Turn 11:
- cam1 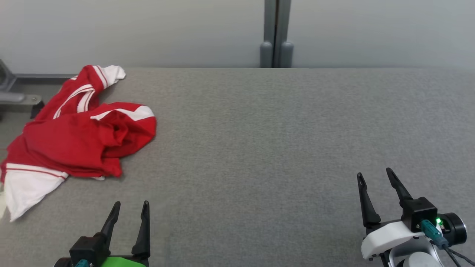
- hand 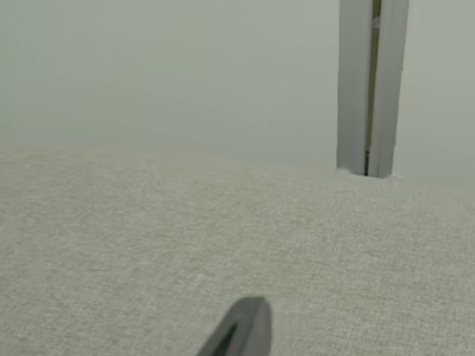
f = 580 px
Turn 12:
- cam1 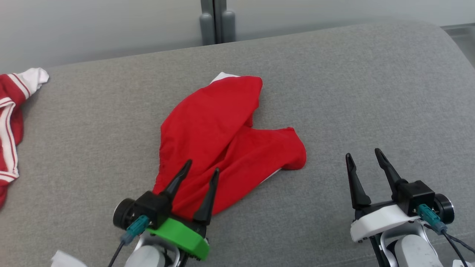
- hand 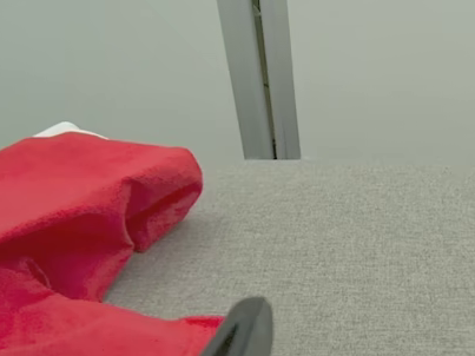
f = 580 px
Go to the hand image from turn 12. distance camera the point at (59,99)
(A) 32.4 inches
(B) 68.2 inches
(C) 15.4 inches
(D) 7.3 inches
(A) 32.4 inches
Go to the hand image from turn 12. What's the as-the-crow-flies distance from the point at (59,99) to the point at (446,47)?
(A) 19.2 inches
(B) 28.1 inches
(A) 19.2 inches
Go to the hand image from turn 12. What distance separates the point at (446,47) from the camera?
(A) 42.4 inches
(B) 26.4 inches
(B) 26.4 inches
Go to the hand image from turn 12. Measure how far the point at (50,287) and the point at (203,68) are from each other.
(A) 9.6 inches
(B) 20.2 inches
(B) 20.2 inches
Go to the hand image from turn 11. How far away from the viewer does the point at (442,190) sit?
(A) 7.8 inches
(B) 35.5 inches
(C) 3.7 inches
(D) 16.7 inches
(D) 16.7 inches
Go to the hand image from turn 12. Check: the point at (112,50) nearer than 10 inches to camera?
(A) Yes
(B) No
(B) No
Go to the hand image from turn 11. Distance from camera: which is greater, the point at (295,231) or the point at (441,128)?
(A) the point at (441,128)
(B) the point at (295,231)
(A) the point at (441,128)
